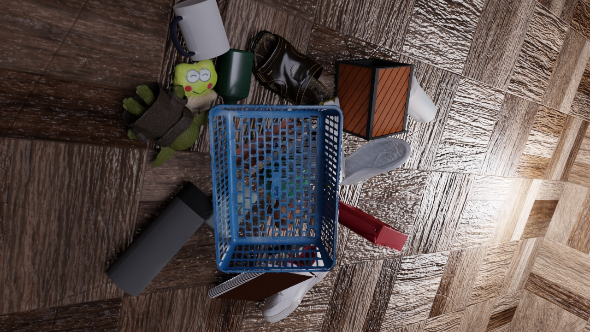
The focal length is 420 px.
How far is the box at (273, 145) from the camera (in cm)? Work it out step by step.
Edge pixels: (236, 165), (301, 131)
Physical span across the view ≈ 17.1 cm
Span in pixels = √((301 - 236)² + (165 - 131)²) = 73 px
Distance = focal length · physical span / span in pixels = 420 · 17.1 / 73 = 98.4 cm
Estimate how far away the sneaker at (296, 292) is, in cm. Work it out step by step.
Edge pixels: (268, 322), (323, 271)
Physical span across the view ≈ 20.4 cm
Span in pixels = √((323 - 268)² + (322 - 271)²) = 75 px
Distance = focal length · physical span / span in pixels = 420 · 20.4 / 75 = 114.2 cm
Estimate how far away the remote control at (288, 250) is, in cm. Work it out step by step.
Edge pixels: (263, 249), (313, 248)
Physical span across the view ≈ 13.6 cm
Span in pixels = √((313 - 263)² + (249 - 248)²) = 50 px
Distance = focal length · physical span / span in pixels = 420 · 13.6 / 50 = 114.2 cm
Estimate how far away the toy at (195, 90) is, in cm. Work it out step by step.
Edge pixels: (195, 62), (195, 114)
Physical span across the view ≈ 10.4 cm
Span in pixels = 114 - 62 = 52 px
Distance = focal length · physical span / span in pixels = 420 · 10.4 / 52 = 84.0 cm
